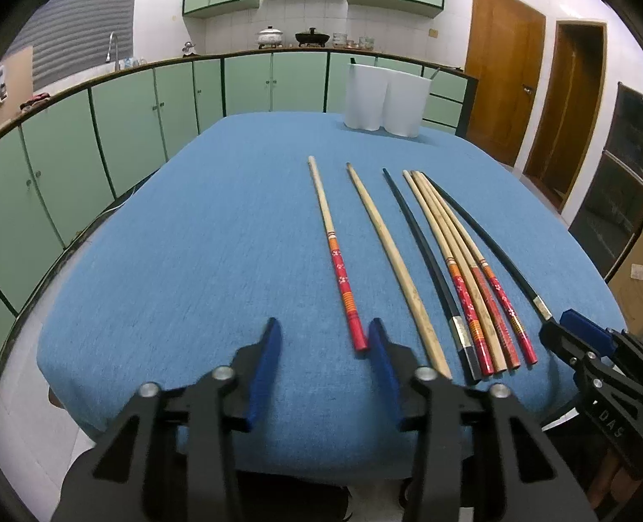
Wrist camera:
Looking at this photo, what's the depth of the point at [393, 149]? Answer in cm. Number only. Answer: 34.9
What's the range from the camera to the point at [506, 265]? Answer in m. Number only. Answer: 0.174
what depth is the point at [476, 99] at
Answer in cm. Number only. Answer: 188.6
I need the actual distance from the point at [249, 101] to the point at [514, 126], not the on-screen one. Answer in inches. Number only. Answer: 108.1
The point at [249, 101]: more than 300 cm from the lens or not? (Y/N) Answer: N.
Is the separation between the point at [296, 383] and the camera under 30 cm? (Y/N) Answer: Y.
